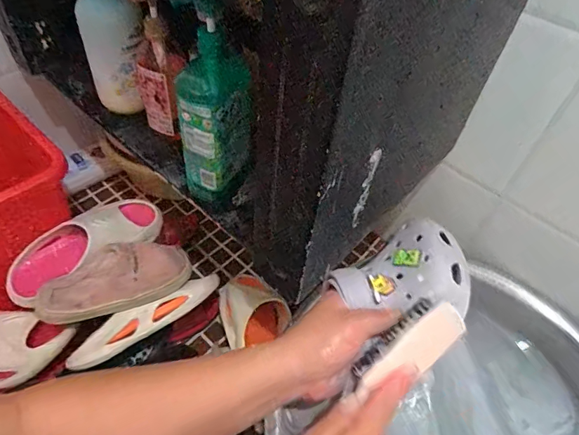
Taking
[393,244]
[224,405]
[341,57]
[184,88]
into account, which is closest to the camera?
[224,405]

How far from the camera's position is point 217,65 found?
1.519 ft

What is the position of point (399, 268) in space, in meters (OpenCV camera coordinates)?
(0.106, 0.048, 0.402)

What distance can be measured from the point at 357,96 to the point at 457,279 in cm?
33.7

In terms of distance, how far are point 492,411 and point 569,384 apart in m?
0.13

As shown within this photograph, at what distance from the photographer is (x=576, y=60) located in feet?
1.88

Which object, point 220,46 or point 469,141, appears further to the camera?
point 469,141

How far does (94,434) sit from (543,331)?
0.72 meters

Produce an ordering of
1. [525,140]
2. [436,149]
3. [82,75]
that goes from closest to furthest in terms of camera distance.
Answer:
[525,140]
[436,149]
[82,75]

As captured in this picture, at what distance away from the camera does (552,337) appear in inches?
28.34

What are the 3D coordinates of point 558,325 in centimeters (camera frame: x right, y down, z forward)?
(46.1, 18.4, 72.0)

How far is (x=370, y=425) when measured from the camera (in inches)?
11.68

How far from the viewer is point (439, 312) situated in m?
0.33

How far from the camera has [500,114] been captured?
68.1 cm

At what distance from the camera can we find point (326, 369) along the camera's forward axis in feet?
1.12

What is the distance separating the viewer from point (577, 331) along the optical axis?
0.75m

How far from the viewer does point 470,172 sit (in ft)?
2.51

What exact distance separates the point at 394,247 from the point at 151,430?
260mm

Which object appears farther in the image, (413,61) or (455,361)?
(455,361)

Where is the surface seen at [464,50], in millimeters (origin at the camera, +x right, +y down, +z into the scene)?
(262, -251, 605)

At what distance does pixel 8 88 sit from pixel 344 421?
980mm

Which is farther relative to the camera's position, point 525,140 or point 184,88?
point 525,140

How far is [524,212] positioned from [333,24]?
1.650 ft
